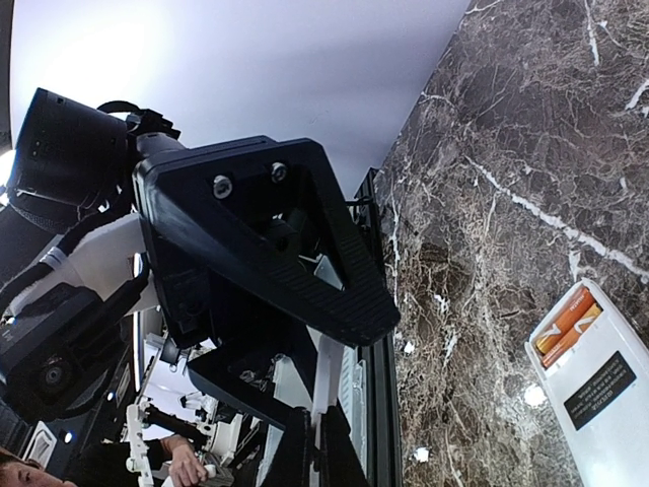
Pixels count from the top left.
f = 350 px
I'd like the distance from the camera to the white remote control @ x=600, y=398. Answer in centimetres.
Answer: Its depth is about 10.5 cm.
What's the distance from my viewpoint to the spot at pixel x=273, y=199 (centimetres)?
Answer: 11.8 cm from the camera.
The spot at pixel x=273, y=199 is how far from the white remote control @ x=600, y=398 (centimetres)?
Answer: ~16.2 cm
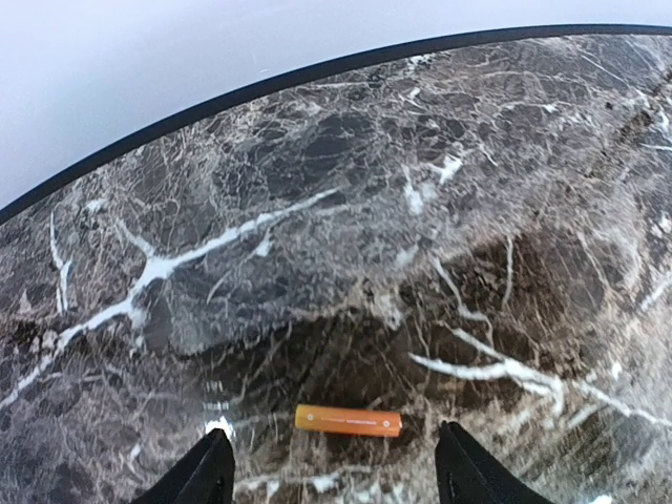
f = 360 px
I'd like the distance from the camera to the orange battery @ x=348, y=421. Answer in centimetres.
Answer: Its depth is about 14.0 cm.
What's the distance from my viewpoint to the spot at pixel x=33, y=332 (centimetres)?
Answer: 16.4 cm from the camera.
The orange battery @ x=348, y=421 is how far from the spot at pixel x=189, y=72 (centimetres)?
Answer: ~22.1 cm
